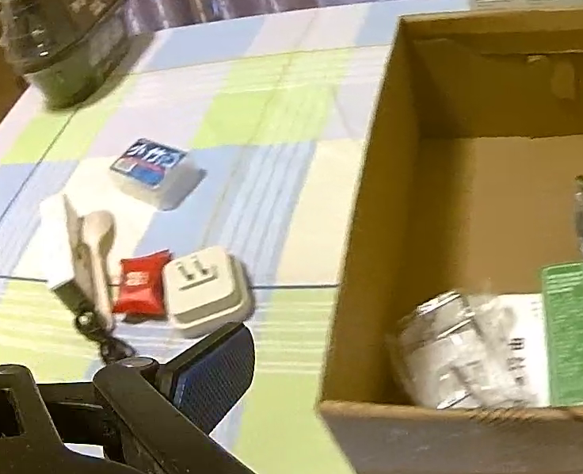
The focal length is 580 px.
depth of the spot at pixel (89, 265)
20.7 inches
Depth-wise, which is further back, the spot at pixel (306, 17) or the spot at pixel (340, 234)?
The spot at pixel (306, 17)
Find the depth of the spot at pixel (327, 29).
28.2 inches
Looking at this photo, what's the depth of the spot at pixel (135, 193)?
22.7 inches
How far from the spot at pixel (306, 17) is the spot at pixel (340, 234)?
15.6 inches
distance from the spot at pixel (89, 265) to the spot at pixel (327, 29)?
16.3 inches
